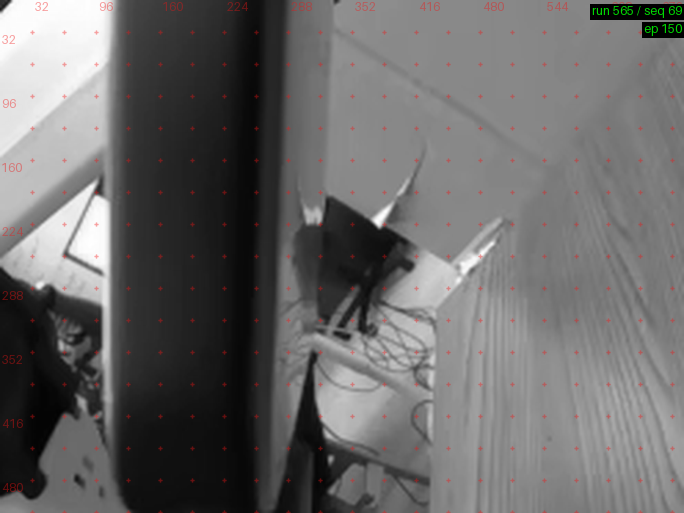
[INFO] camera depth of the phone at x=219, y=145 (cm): 5
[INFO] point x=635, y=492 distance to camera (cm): 53
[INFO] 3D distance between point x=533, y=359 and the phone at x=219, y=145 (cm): 71
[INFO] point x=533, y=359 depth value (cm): 73
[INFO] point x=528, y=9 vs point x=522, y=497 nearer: point x=522, y=497
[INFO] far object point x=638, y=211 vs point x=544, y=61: point x=544, y=61
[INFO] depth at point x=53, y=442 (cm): 37
